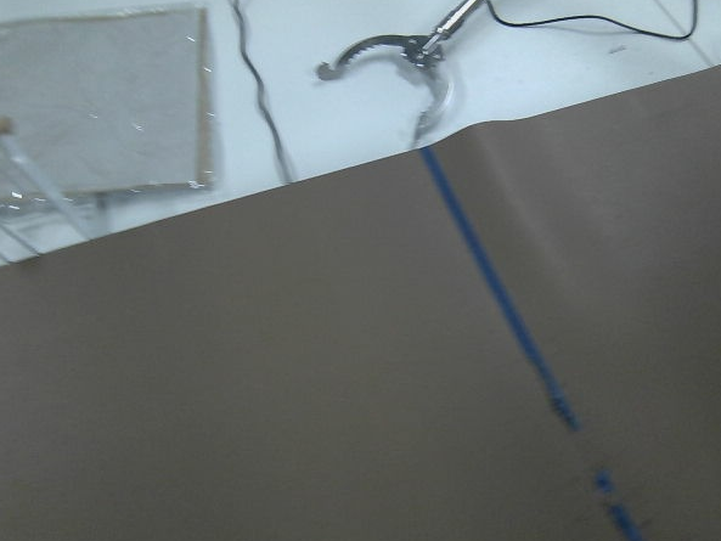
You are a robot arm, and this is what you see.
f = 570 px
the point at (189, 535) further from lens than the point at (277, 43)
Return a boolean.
false
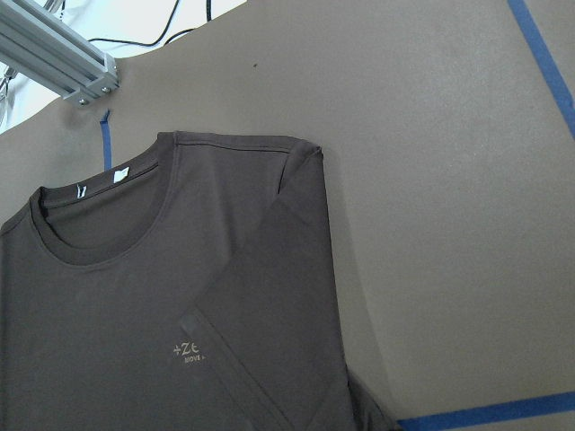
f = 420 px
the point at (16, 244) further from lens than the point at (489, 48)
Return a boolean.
true
